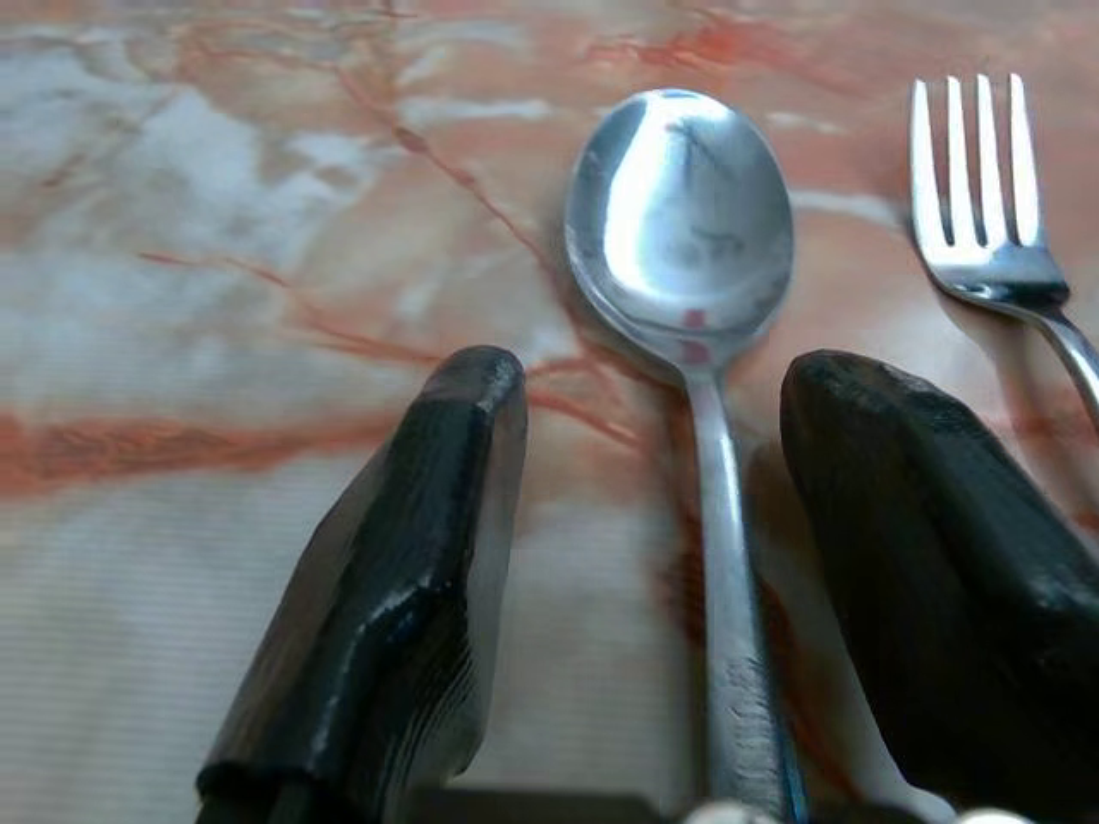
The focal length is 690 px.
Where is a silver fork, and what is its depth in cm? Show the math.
Pixel: (1001, 273)
Opposite edges: (933, 275), (1047, 243)
Span in pixels = √((1047 − 933)² + (275 − 243)²) = 118 px
True span ≈ 2.1 cm
Distance = focal length × true span / span in pixels = 690 × 2.1 / 118 = 12.3 cm
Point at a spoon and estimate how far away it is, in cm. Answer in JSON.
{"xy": [677, 210], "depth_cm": 12.8}
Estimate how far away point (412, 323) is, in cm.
11.9
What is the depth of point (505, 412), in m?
0.094
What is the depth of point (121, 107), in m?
0.169
